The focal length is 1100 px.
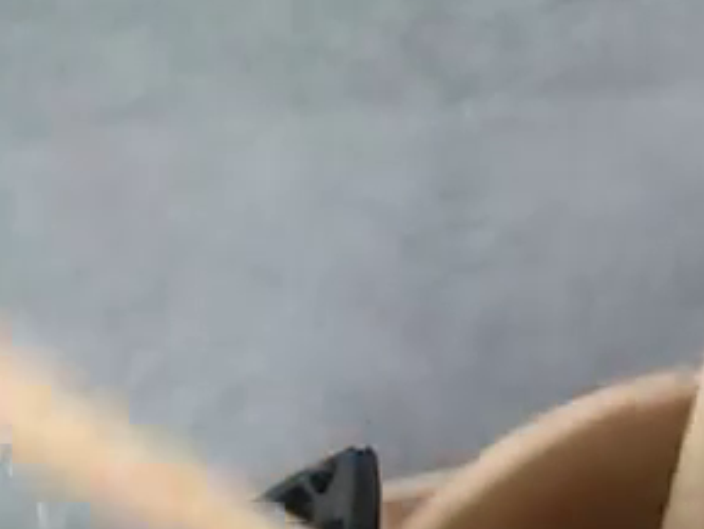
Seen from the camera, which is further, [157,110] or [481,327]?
[157,110]

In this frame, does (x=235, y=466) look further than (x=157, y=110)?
No

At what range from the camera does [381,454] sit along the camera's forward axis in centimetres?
30.0

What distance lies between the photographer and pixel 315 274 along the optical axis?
324 mm

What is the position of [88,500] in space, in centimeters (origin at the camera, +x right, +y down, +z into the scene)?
(-7.1, 6.5, 30.7)

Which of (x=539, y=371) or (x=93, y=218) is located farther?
(x=93, y=218)

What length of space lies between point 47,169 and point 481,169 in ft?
0.435

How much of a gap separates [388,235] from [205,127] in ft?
0.225

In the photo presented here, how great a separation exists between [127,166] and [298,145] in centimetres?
5.2

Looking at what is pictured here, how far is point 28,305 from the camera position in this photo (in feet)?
1.089

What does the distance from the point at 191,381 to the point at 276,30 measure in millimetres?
118

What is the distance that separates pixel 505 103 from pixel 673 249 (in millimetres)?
69

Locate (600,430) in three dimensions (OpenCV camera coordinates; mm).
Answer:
(26, 17, 112)

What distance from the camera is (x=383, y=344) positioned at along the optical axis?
31.3 cm

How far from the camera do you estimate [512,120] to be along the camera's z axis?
0.334 metres

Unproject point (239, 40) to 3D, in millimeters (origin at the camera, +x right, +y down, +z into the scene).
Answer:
(-35, -71, 359)

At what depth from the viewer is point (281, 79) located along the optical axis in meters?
0.351

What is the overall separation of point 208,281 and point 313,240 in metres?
0.033

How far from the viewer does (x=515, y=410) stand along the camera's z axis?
298 millimetres

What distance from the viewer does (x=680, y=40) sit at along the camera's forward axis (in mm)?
336

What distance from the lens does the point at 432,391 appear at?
30.5cm
